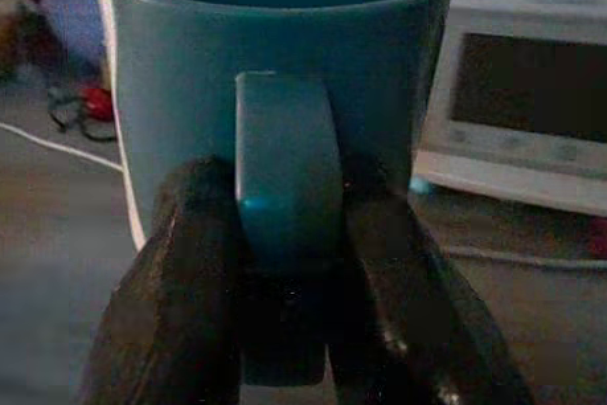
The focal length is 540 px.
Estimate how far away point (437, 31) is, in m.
0.106
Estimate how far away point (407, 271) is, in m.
0.063
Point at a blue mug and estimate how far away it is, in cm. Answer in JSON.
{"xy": [274, 52], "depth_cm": 8.7}
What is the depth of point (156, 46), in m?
0.095
